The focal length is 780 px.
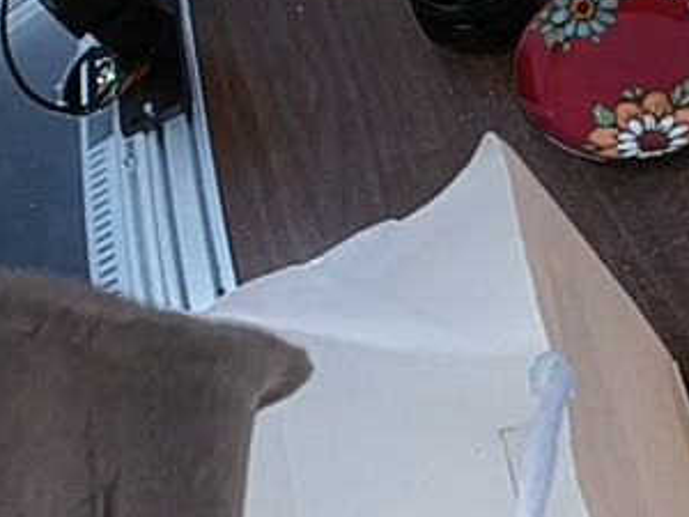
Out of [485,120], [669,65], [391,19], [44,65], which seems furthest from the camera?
[44,65]

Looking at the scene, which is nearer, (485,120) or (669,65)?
(669,65)

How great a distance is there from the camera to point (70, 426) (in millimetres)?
91

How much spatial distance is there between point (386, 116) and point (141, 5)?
256 millimetres

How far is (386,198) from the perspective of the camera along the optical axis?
534 millimetres

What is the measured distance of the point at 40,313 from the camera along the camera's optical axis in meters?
0.09

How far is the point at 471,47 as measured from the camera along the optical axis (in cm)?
54.4

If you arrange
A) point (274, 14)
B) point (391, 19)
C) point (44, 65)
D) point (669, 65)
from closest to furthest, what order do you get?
1. point (669, 65)
2. point (391, 19)
3. point (274, 14)
4. point (44, 65)

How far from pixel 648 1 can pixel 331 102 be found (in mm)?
245

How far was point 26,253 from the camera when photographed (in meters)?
0.66

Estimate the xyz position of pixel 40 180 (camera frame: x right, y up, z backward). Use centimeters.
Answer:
(-28.5, 7.2, -69.1)

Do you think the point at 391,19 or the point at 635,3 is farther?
the point at 391,19

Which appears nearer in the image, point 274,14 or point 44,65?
point 274,14

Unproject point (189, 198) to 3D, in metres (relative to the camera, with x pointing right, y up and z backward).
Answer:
(-0.122, 0.046, -0.605)

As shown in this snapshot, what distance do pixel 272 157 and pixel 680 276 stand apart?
310 mm

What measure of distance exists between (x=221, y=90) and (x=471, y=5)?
0.751 feet

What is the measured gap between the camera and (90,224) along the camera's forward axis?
640 millimetres

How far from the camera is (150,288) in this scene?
586mm

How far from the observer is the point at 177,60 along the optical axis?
2.182 feet

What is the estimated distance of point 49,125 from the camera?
2.355 feet

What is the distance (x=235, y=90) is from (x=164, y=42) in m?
0.10

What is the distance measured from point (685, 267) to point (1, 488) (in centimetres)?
42.6

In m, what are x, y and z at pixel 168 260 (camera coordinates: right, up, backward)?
(-0.135, -0.001, -0.588)
